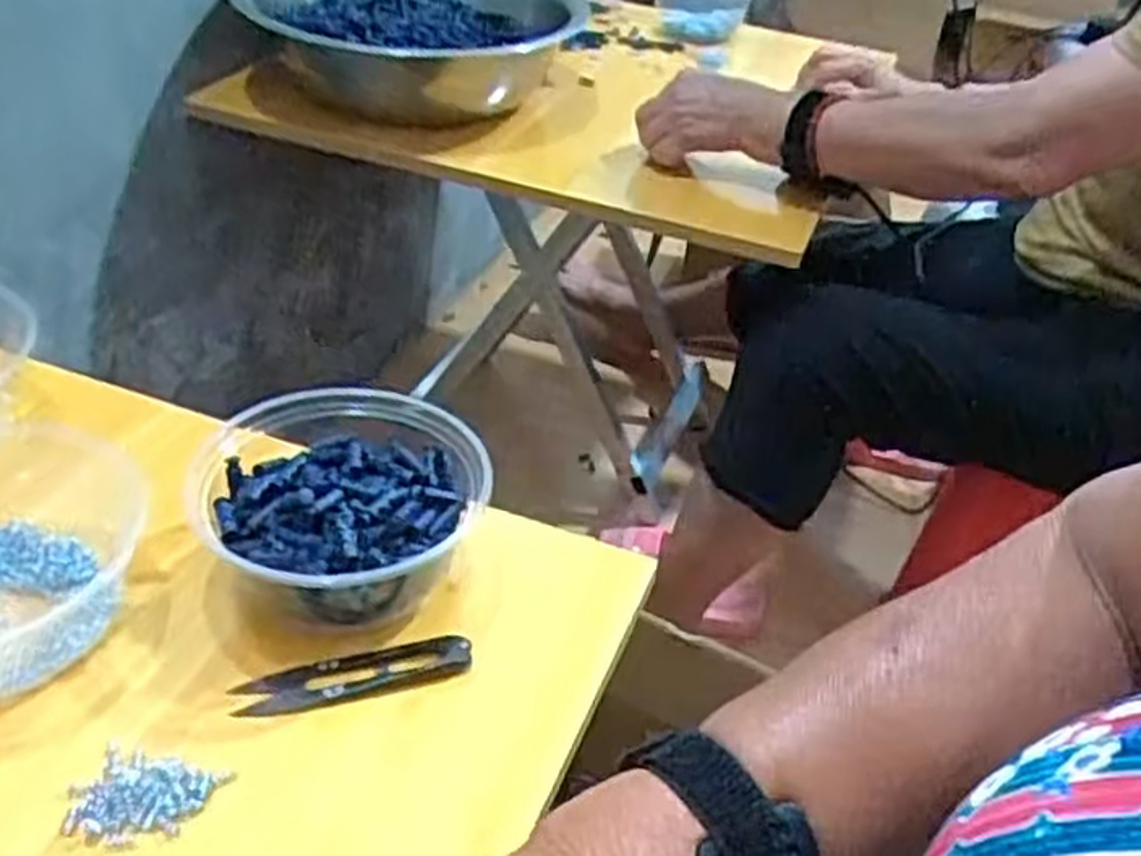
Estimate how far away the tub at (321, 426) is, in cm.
50.7
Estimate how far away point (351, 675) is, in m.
0.469
